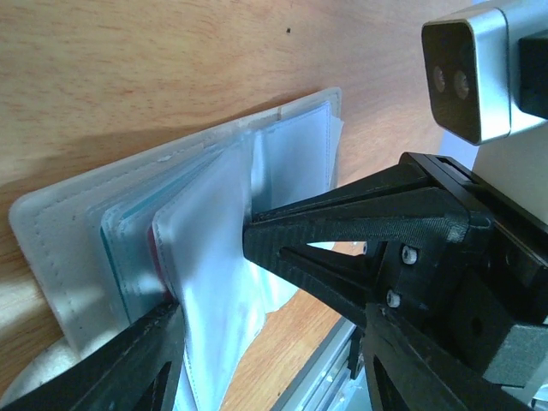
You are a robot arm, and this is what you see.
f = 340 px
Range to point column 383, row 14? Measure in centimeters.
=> 22.2 cm
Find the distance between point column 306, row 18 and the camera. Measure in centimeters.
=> 15.0 cm
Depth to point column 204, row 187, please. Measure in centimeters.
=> 10.7 cm
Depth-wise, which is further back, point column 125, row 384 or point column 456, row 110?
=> point column 456, row 110
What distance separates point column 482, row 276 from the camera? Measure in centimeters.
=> 11.0 cm
